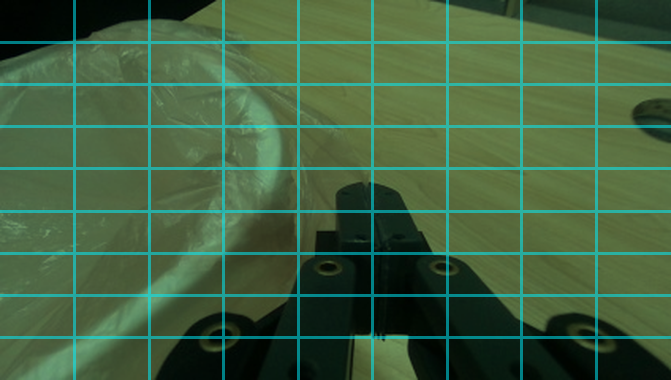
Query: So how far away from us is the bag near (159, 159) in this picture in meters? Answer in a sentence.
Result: The estimated depth of the bag near (159, 159) from the camera is 0.174 metres.
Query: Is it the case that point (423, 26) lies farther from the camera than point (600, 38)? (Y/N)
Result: Y.
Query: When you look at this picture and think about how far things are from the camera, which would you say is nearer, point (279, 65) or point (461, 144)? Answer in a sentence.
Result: Of point (279, 65) and point (461, 144), the one in front from the camera's view is point (461, 144).
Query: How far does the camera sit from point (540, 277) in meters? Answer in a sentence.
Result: Point (540, 277) lies at roughly 0.203 metres from the camera.
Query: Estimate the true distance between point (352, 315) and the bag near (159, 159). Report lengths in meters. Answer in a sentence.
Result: Going straight from point (352, 315) to the bag near (159, 159) covers 0.150 metres.
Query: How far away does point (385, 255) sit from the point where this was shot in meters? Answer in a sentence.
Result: The camera is separated from point (385, 255) by 0.080 metres.
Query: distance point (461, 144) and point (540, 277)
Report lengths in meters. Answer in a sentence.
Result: The estimated distance from point (540, 277) to point (461, 144) is 0.114 metres.
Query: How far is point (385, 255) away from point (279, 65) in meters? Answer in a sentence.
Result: Measured point to point, point (385, 255) and point (279, 65) are 0.344 metres apart.
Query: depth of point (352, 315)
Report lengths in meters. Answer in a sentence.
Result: From the viewpoint of this photo, point (352, 315) is 0.061 metres away.
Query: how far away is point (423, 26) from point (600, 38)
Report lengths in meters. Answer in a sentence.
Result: The straight-line distance between point (600, 38) and point (423, 26) is 0.167 metres.
